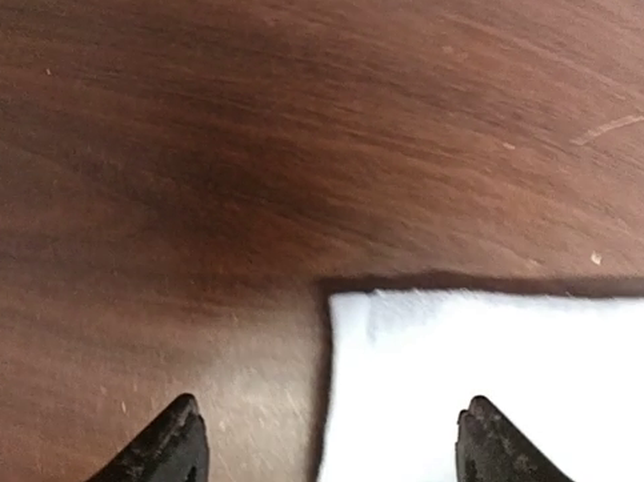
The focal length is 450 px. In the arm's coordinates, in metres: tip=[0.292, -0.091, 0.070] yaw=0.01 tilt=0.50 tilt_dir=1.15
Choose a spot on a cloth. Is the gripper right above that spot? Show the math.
Cloth: at (623, 388)
Where the gripper would land: (294, 344)
Error right in the image ≈ 0.170 m
Error up in the image ≈ -0.048 m
Image right, in the arm's axes = (cos(yaw), sin(yaw)) = (cos(0.01), sin(0.01)) = (1.000, 0.010)
Image up, in the arm's axes = (-sin(yaw), cos(yaw)) = (-0.010, 1.000)
Move = error right × image right + error up × image up = 0.170 × (1.000, 0.010) + (-0.048) × (-0.010, 1.000) = (0.170, -0.046) m
Target = tip + move = (0.292, -0.091) + (0.170, -0.046) = (0.462, -0.137) m
Distance to move = √(0.170² + (-0.046)²) = 0.176 m
Lined up (within 0.02 m)? 0.176 ≥ 0.02, so no
